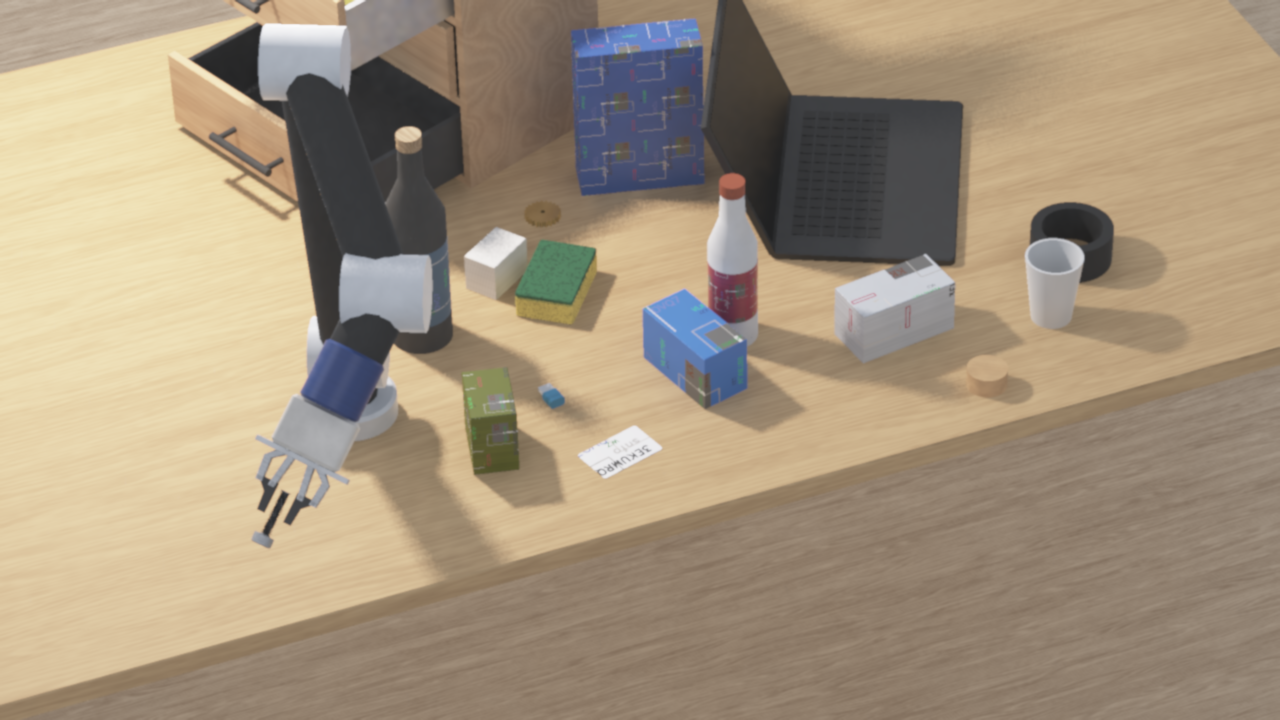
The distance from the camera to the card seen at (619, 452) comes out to 4.7 meters.
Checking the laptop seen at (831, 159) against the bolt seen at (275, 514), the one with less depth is the bolt.
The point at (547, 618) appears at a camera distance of 5.6 meters.
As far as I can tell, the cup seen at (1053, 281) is 4.8 meters from the camera.
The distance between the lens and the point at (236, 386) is 4.8 meters.
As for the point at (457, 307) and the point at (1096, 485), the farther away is the point at (1096, 485).
